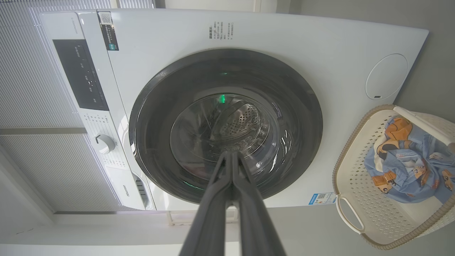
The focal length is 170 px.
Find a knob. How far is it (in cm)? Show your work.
Pixel: (105, 145)
Edge pixels: (95, 137), (111, 150)
Size in the image = √((111 - 95)² + (150 - 137)²) = 21 px
Physical size ≈ 4.9 cm
Distance from the camera = focal length × physical size / size in the image = 170 × 4.9 / 21 = 39.7 cm
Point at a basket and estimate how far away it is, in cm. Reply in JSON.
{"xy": [395, 221], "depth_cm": 38.5}
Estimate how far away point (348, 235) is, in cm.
58.3
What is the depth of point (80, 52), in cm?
32.4
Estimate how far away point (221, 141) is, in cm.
50.5
